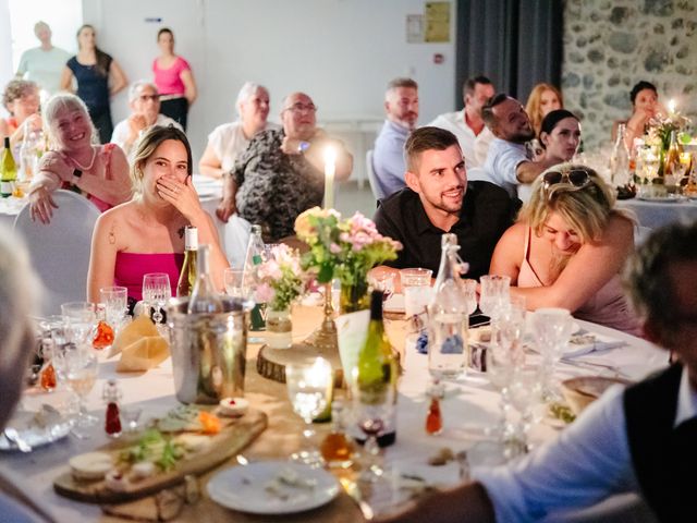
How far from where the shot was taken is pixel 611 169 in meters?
5.28

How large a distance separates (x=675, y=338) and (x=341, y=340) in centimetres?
74

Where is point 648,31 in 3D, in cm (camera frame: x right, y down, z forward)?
(268, -206, 791)

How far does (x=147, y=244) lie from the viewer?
3.14 meters

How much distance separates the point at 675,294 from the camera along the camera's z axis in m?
1.35

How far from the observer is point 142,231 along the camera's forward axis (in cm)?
314

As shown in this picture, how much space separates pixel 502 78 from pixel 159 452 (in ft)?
27.8

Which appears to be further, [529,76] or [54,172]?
[529,76]

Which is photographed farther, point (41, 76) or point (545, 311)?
point (41, 76)

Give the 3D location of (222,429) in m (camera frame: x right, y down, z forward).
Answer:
(-0.25, 0.33, 1.73)

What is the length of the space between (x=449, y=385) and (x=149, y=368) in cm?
73

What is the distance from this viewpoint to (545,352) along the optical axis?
6.64 feet

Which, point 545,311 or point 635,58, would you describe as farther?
point 635,58

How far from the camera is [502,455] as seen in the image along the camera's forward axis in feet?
5.32

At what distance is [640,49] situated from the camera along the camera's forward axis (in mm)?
8023

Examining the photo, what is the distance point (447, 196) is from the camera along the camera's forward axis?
10.7 feet

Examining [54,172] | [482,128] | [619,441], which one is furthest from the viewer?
[482,128]

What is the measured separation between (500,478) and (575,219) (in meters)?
1.49

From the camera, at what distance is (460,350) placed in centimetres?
211

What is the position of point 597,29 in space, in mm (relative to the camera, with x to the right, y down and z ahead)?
(2386, -2219, 8500)

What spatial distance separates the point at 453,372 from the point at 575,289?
808 mm

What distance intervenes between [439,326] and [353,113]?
8.41m

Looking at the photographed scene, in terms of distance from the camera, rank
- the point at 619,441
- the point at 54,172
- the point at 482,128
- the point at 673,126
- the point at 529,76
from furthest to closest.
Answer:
the point at 529,76, the point at 482,128, the point at 673,126, the point at 54,172, the point at 619,441
